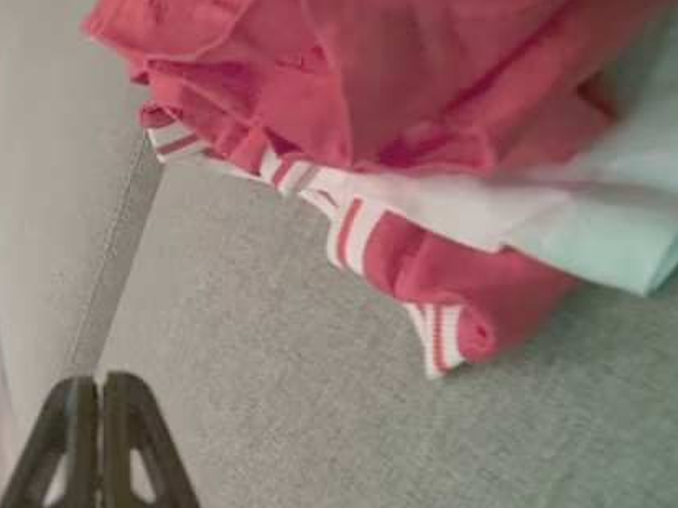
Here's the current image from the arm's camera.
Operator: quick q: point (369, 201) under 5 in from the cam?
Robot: no
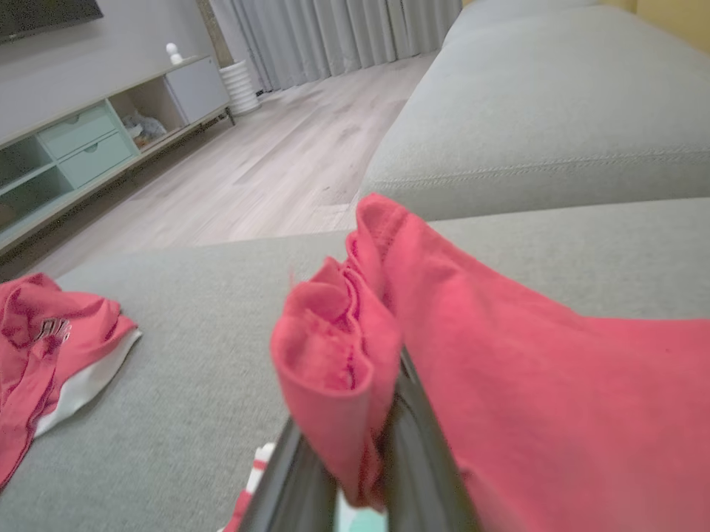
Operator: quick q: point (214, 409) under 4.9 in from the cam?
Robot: no
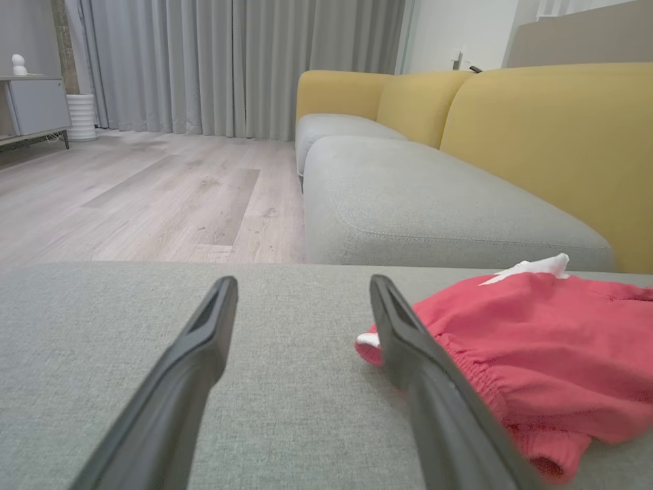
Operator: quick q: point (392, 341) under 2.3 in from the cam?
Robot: no
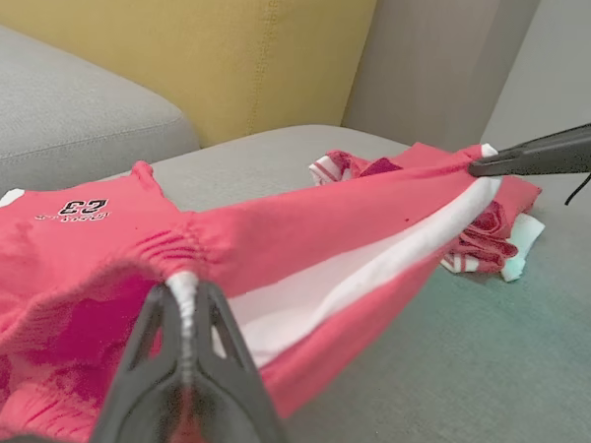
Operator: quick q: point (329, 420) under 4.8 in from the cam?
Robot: no
